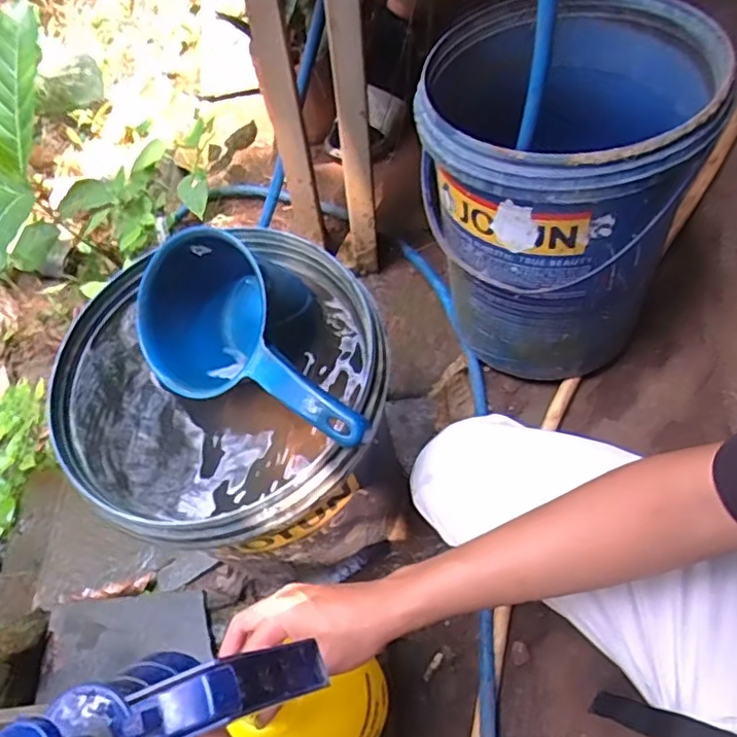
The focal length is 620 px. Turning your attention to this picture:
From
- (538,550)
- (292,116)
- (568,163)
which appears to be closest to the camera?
(538,550)

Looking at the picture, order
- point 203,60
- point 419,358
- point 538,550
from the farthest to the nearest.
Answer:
1. point 203,60
2. point 419,358
3. point 538,550

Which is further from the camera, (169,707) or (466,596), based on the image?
(466,596)

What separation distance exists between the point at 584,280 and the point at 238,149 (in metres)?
0.79

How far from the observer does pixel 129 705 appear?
28.1 centimetres

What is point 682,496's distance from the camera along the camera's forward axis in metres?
0.40

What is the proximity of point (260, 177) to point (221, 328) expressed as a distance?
2.096ft

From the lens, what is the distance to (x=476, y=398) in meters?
0.93

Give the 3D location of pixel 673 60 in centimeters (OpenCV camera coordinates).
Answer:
(35.0, -35.2, 73.5)

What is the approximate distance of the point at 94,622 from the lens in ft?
2.50

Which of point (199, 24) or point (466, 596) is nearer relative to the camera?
point (466, 596)

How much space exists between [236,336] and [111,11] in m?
1.90

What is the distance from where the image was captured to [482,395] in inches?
36.61

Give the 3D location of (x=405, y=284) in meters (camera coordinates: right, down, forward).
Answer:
(0.061, -0.140, 1.054)

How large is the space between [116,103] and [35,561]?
1.46m

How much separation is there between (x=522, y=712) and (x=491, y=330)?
1.550ft

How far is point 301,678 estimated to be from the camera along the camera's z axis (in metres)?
0.34

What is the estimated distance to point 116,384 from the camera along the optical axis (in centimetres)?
60.4

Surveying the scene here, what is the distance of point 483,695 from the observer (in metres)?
0.71

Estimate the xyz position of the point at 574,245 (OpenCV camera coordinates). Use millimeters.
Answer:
(219, -130, 671)

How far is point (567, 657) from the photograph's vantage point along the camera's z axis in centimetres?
72.9

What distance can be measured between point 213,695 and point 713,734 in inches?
14.38

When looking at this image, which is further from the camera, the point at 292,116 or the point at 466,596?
the point at 292,116
